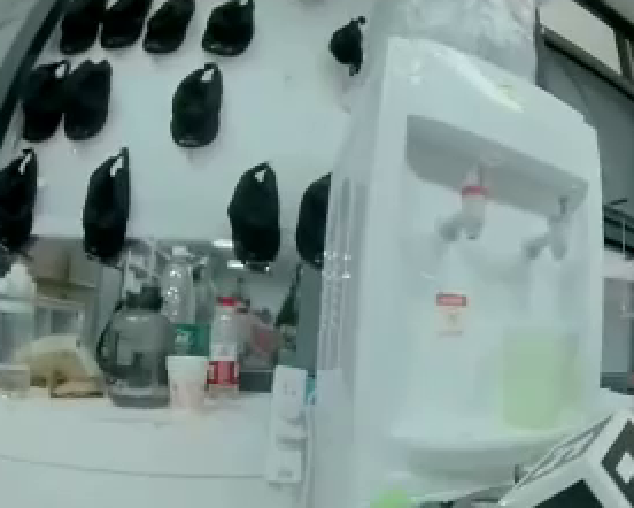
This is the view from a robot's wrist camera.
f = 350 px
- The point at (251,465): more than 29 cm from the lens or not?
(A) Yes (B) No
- (A)
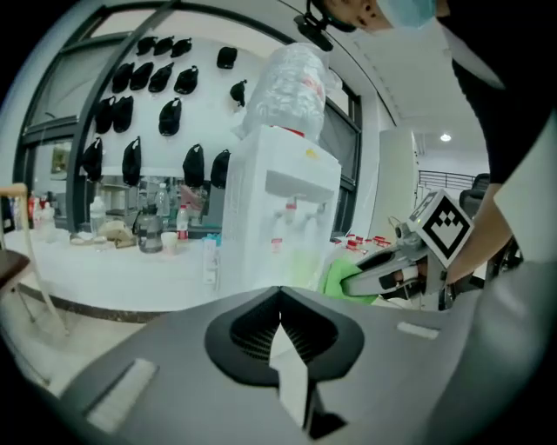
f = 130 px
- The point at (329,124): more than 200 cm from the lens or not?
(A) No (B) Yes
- (A)
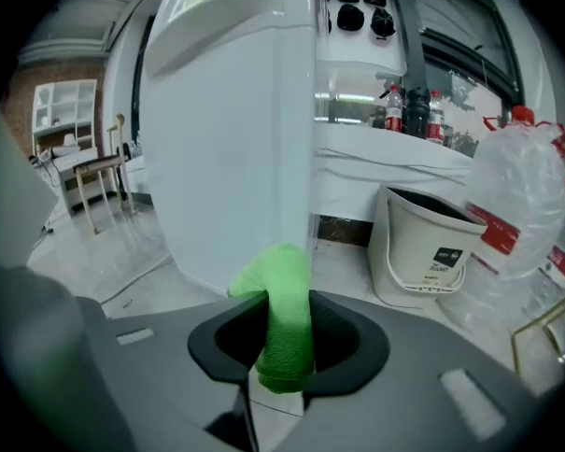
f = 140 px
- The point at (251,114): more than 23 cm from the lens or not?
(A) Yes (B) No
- (B)
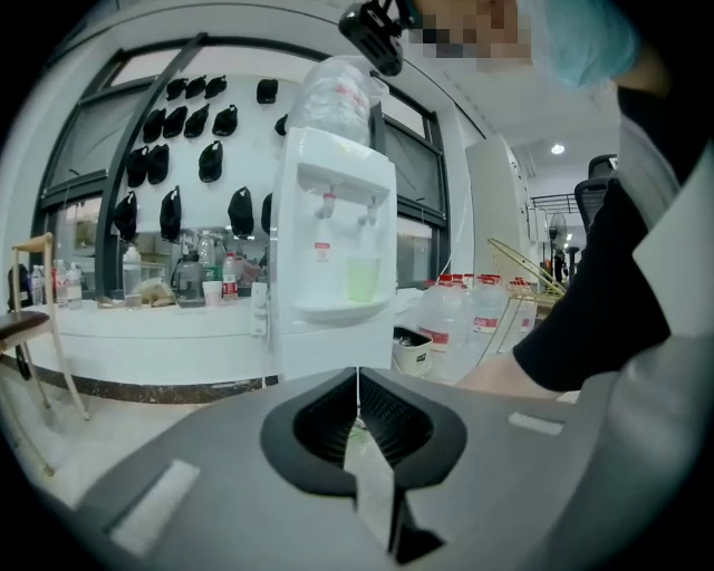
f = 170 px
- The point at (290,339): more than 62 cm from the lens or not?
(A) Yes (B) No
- (B)
